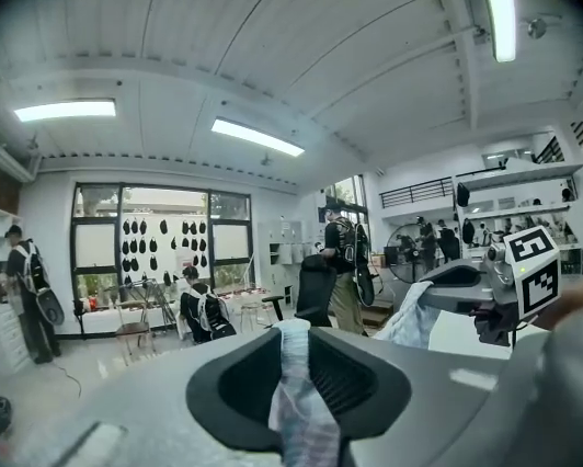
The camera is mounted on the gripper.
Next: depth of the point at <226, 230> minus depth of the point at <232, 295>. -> 0.52 m
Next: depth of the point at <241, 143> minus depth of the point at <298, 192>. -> -2.02 m
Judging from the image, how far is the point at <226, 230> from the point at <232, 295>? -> 1.39 m
